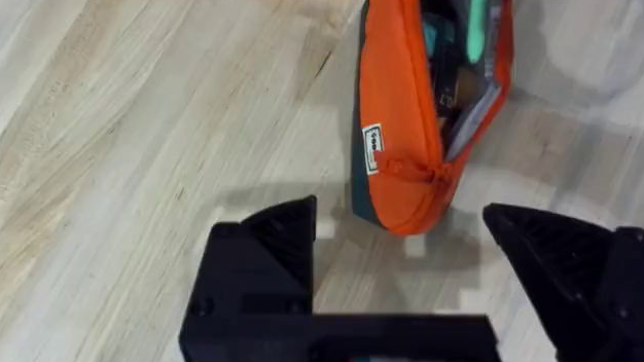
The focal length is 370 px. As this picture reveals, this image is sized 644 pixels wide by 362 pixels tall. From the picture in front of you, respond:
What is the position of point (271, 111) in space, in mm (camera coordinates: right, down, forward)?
(-47, -64, 344)

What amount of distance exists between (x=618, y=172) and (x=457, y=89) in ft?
0.546

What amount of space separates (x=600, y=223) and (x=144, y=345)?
40.2cm

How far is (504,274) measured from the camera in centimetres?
32.0

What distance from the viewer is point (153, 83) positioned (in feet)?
1.146

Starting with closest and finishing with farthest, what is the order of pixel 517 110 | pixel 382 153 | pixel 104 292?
1. pixel 382 153
2. pixel 104 292
3. pixel 517 110

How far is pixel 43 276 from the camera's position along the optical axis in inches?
12.58

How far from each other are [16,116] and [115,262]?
0.168 meters

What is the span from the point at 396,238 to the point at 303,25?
0.711ft

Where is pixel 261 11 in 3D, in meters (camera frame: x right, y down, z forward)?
(-0.058, -0.163, 0.361)

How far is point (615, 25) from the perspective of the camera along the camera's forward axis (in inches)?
14.05

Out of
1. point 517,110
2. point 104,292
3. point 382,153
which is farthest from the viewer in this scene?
point 517,110

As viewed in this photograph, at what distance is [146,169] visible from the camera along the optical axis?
0.335m

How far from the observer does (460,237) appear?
1.066ft

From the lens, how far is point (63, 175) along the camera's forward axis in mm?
335

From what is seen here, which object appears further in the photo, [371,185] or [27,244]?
[27,244]

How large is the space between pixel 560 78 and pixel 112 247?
1.408 feet

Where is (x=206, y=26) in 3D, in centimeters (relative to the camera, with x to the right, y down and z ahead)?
(-11.1, -14.8, 35.9)

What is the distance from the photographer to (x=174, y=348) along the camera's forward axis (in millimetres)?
309

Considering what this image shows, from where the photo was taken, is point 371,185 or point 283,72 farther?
point 283,72

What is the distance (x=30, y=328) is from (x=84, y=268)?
65 mm

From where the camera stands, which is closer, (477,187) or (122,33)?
(477,187)

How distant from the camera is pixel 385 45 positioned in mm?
262
